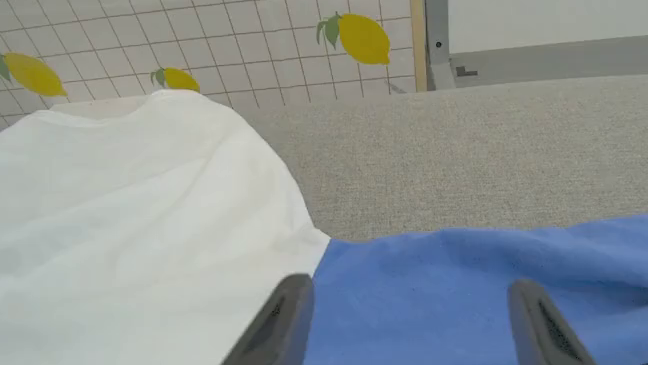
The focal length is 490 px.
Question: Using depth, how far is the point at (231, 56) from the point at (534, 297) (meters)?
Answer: approximately 0.873 m

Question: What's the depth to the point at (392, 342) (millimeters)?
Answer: approximately 199 mm

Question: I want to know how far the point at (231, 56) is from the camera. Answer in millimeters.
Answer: approximately 910 mm

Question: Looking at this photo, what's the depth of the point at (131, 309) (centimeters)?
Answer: approximately 24.6 cm

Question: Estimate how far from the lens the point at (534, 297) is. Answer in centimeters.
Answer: approximately 9.3 cm

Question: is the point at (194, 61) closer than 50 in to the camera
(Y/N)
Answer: Y

